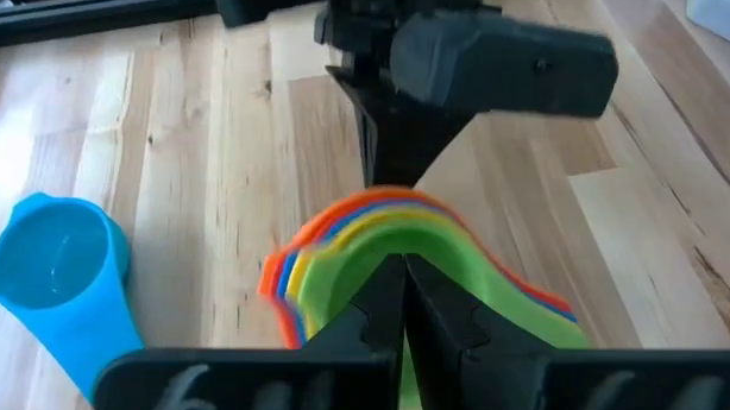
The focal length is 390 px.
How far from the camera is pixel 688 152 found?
9.24 inches

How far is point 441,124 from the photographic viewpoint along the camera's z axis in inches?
6.86

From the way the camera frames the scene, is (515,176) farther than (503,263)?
Yes

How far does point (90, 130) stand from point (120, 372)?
30.3 cm

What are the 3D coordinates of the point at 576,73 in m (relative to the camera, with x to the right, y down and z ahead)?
(0.054, -0.033, 0.096)

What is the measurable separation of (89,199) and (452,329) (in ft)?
0.878

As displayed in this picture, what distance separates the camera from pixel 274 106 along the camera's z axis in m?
0.274

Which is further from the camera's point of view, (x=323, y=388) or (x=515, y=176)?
(x=515, y=176)

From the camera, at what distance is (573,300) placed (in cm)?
20.1

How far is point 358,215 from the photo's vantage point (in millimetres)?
141

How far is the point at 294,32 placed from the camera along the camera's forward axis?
30.7 cm

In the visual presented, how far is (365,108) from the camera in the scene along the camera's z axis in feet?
0.540

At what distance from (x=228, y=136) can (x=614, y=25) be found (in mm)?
298

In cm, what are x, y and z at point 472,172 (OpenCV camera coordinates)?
(6.7, -2.0, 23.9)

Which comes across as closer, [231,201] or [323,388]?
[323,388]

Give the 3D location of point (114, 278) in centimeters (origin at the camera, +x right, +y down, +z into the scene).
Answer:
(-12.6, 3.7, 19.5)

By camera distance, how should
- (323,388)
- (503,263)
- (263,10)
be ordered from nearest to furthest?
(323,388)
(263,10)
(503,263)

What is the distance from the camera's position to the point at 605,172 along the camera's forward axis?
0.232 metres

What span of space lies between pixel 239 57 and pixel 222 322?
20.0 cm

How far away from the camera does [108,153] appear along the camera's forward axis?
264 mm

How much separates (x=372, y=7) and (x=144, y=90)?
220mm

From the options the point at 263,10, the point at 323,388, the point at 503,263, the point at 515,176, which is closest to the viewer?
the point at 323,388

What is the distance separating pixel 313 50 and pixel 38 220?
20.7 cm
